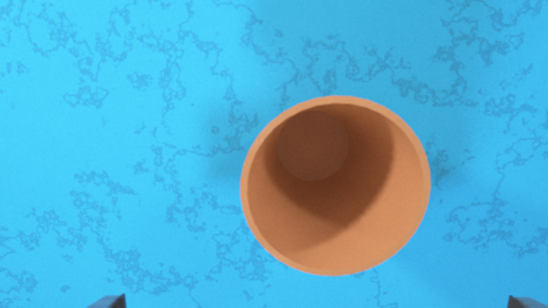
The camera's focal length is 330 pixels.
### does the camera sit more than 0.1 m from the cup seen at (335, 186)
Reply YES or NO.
YES.

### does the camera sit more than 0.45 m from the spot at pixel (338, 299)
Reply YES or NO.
NO.

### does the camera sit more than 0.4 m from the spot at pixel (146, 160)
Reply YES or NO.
NO.

